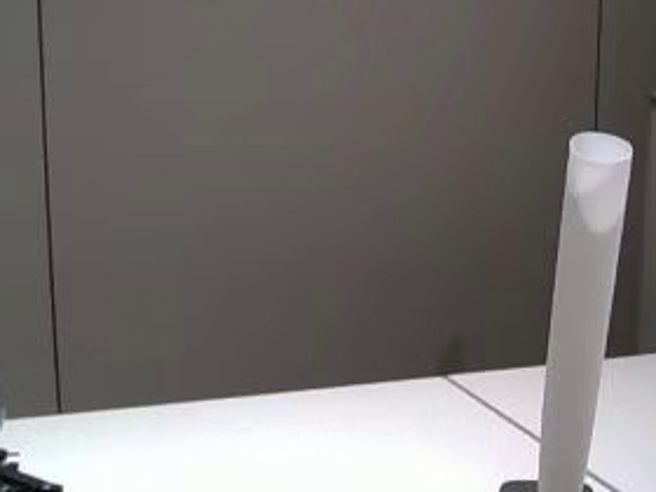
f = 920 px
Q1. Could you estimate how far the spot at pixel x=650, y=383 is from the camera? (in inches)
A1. Approx. 38.8 inches

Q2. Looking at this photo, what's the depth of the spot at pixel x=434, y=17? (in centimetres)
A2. Approx. 162.0 centimetres

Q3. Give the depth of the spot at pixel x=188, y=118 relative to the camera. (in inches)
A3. Approx. 61.1 inches

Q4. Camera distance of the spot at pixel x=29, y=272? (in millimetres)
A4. Approx. 1544 millimetres

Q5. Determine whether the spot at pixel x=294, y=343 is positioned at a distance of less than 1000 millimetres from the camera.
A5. No

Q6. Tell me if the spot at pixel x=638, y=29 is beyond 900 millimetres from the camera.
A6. Yes

